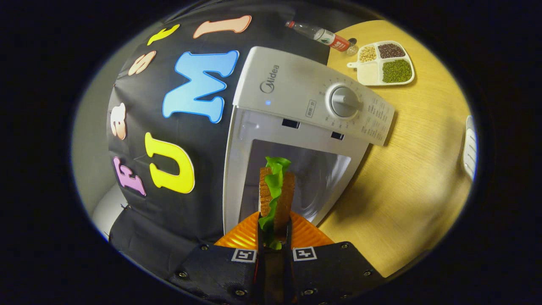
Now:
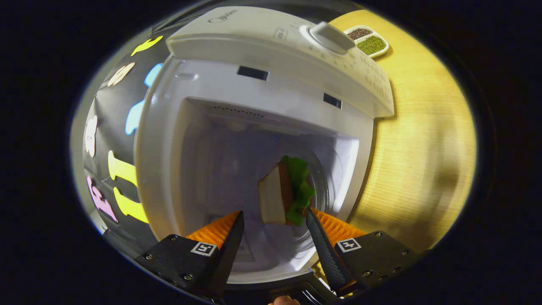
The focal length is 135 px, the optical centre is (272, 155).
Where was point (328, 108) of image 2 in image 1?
[333, 141]
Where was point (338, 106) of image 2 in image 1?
[340, 139]
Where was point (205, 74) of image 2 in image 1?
[263, 125]
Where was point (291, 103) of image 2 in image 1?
[309, 142]
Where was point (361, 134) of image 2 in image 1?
[354, 154]
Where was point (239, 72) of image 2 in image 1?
[282, 123]
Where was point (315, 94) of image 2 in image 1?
[325, 135]
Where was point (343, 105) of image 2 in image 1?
[345, 137]
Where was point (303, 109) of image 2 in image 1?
[316, 144]
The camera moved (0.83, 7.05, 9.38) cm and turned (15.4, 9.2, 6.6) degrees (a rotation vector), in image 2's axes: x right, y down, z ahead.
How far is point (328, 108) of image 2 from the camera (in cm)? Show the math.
In image 1: (333, 141)
Lens distortion: too large to triangulate
Depth by eye ≈ 10.9 cm
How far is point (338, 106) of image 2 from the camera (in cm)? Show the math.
In image 1: (340, 139)
Lens distortion: too large to triangulate
Depth by eye ≈ 11.3 cm
